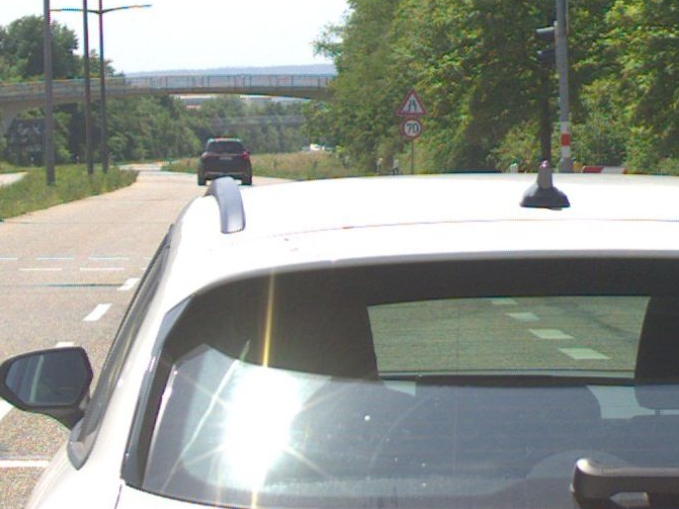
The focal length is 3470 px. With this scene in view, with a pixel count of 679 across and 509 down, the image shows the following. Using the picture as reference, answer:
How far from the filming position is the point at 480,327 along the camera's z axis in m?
4.72

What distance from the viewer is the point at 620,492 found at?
443 cm

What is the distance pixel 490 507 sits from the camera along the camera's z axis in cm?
442

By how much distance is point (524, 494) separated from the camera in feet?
14.1

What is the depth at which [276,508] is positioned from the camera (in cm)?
447

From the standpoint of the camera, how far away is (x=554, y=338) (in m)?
4.74
